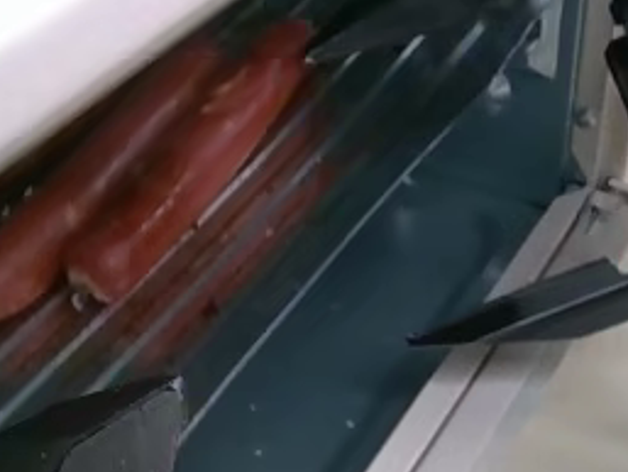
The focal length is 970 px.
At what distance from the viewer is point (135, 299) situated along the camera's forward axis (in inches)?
8.67

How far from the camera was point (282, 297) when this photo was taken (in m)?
0.222

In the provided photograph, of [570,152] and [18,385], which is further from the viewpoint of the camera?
[570,152]

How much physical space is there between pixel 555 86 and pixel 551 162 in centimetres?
2.5

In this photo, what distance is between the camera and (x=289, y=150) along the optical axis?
0.246m

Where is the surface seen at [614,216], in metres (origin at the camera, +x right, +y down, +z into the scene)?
(0.094, -0.006, 0.296)

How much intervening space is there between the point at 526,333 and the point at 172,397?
0.161 m

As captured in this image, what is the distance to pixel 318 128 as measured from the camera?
25.0 centimetres

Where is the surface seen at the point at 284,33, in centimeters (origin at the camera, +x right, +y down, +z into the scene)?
(-0.7, -5.1, 25.2)

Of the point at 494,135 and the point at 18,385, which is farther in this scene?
the point at 494,135

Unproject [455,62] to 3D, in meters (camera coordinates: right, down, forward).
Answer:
(0.039, -0.047, 0.268)

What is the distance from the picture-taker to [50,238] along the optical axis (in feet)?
0.708

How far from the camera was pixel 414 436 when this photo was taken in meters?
0.258

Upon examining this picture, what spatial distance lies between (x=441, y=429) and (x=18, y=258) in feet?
0.392

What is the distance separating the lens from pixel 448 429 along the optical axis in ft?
0.863

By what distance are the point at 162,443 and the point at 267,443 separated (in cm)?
16.4

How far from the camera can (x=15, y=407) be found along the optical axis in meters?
0.205

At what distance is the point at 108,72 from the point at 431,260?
210 mm

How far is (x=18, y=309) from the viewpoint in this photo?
216 mm

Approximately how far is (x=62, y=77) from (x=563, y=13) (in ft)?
0.651
